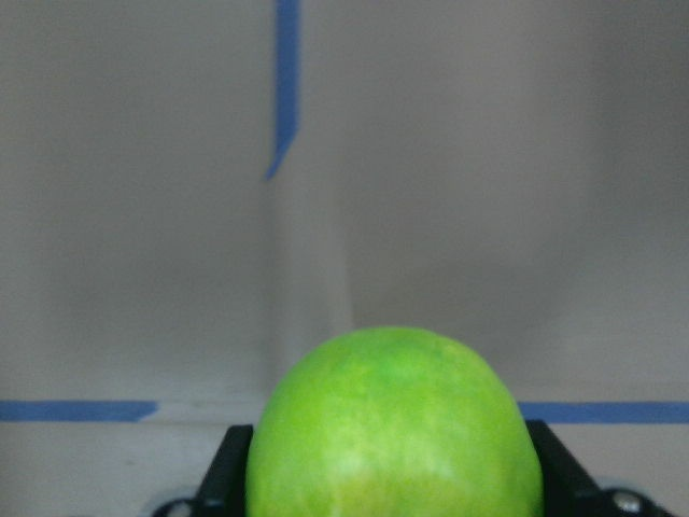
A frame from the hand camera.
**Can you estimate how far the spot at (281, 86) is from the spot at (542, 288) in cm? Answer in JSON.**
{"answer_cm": 13.6}

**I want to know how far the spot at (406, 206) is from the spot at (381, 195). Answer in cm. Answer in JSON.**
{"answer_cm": 1.1}

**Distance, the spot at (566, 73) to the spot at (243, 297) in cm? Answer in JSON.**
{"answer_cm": 16.1}

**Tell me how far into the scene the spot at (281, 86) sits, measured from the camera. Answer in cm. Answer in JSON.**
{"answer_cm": 20.5}

